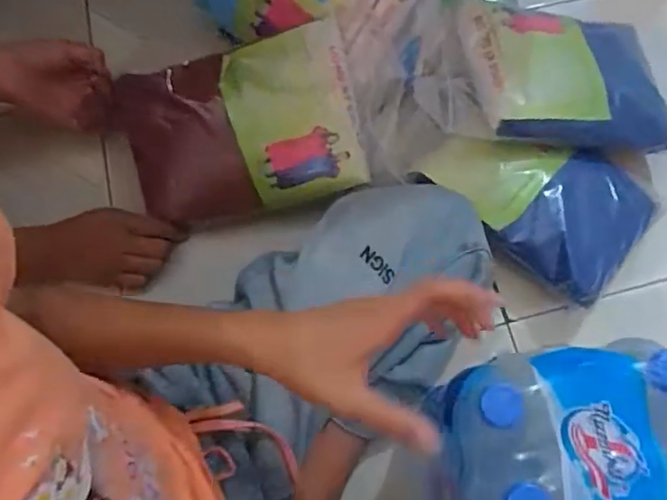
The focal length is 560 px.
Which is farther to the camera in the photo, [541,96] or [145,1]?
[145,1]

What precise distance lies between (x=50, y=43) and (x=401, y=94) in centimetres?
38.0

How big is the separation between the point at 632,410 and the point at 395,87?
389mm

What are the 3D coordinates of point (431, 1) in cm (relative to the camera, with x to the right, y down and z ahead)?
(10.6, -26.8, 59.5)

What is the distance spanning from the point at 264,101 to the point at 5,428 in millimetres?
432

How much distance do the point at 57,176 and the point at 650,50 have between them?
761 millimetres

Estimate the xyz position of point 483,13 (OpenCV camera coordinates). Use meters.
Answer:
(0.166, -0.261, 0.608)

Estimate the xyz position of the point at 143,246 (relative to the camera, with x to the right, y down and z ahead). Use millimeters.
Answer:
(-212, -4, 646)

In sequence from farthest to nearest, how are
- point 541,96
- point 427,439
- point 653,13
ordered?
point 653,13
point 541,96
point 427,439

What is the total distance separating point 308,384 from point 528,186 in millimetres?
362

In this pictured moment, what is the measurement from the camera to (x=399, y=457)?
0.547 m

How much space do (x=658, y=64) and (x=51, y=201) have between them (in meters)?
0.781

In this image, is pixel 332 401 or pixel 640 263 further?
pixel 640 263

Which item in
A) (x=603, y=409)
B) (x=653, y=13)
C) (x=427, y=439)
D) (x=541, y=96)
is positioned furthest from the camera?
(x=653, y=13)

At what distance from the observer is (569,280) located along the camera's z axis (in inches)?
22.24

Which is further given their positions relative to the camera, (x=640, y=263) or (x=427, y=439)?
(x=640, y=263)

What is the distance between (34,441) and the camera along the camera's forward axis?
220 mm

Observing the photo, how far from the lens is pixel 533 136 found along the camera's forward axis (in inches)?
22.69

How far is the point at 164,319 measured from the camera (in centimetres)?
36.4

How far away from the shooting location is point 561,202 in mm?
575

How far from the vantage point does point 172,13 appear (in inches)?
29.15

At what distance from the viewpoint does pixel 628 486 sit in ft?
1.132

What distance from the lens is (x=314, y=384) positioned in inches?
12.76
